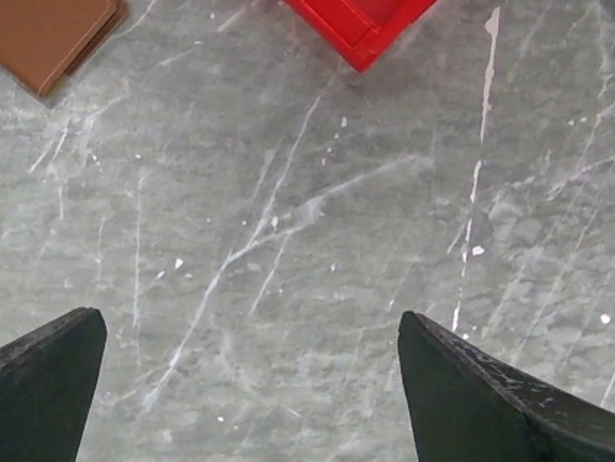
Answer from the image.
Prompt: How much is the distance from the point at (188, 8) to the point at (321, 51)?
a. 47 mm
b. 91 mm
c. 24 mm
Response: b.

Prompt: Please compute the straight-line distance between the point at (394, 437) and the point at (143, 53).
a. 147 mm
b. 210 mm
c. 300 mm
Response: c.

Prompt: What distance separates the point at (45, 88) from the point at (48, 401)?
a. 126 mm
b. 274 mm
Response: b.

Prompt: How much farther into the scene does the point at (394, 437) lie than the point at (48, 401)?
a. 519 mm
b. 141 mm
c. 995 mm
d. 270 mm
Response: d.

